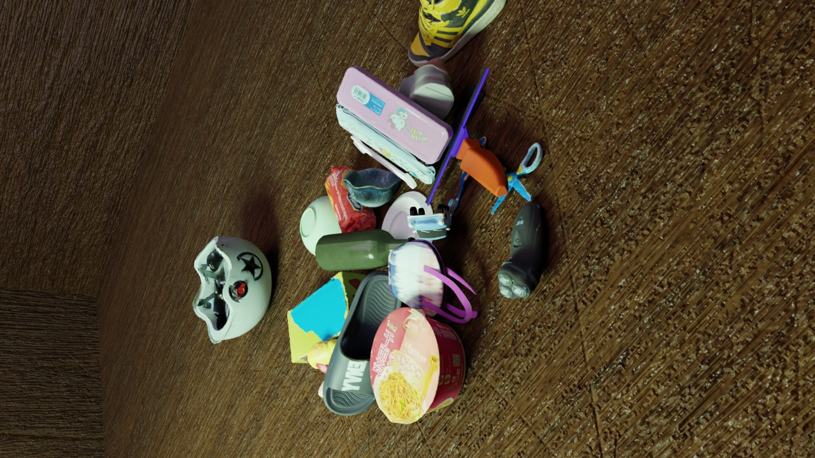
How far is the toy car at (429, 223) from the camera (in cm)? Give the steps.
Edge pixels: (408, 222), (451, 222)
True size across the view ~ 6.8 cm
Size in pixels = 451 - 408 = 43 px
Focal length ~ 580 px
Depth = focal length * true size / size in pixels = 580 * 6.8 / 43 = 91.7 cm
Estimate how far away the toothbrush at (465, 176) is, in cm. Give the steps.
Edge pixels: (484, 136), (450, 211)
True size across the view ~ 13.6 cm
Size in pixels = sqrt((484 - 450)**2 + (211 - 136)**2) = 82 px
Depth = focal length * true size / size in pixels = 580 * 13.6 / 82 = 96.2 cm
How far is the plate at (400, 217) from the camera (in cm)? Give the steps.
Edge pixels: (420, 192), (396, 239)
True size across the view ~ 9.8 cm
Size in pixels = sqrt((420 - 396)**2 + (239 - 192)**2) = 53 px
Depth = focal length * true size / size in pixels = 580 * 9.8 / 53 = 107.2 cm
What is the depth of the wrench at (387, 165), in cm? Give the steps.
Edge pixels: (351, 138), (417, 185)
True size across the view ~ 15.8 cm
Size in pixels = sqrt((417 - 351)**2 + (185 - 138)**2) = 81 px
Depth = focal length * true size / size in pixels = 580 * 15.8 / 81 = 113.1 cm
